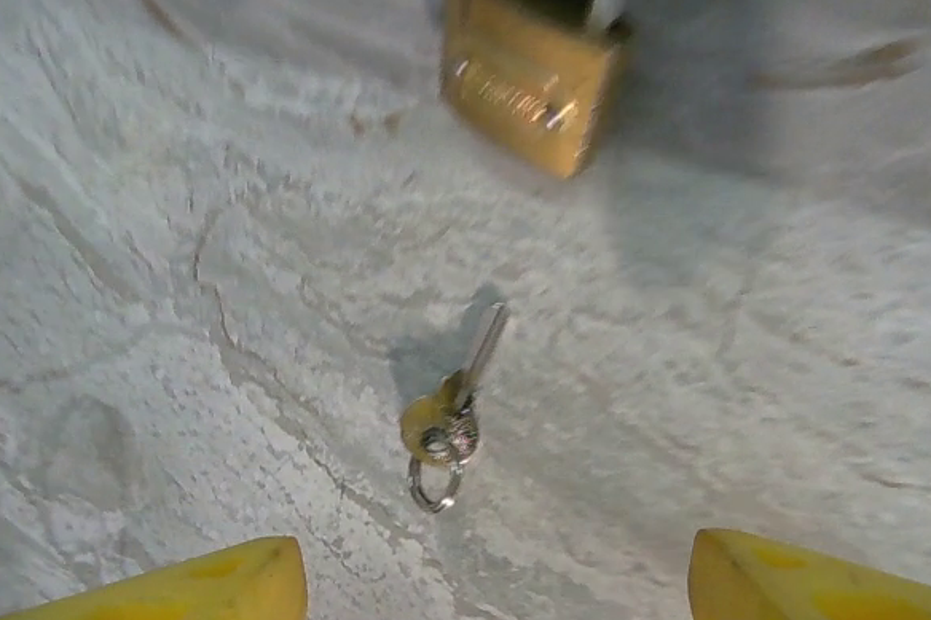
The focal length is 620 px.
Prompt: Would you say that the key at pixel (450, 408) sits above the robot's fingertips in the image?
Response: yes

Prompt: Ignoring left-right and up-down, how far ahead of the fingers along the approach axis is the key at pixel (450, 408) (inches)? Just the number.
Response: 1.4

